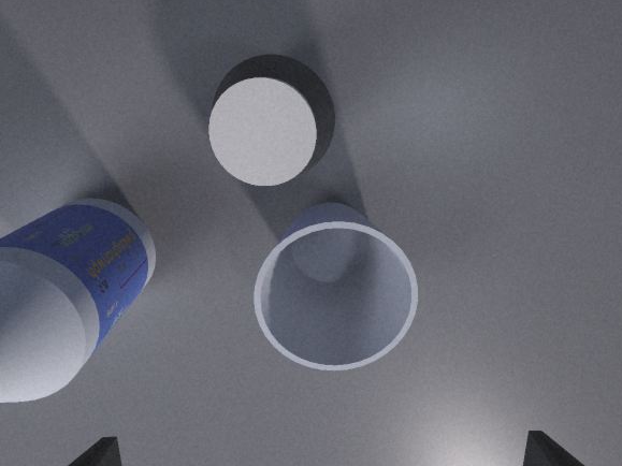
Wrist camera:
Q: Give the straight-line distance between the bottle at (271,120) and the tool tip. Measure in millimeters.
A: The fingertips are 92 millimetres from the bottle at (271,120).
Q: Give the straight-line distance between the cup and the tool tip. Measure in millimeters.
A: The fingertips are 175 millimetres from the cup.
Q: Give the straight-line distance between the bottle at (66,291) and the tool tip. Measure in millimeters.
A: The fingertips are 136 millimetres from the bottle at (66,291).
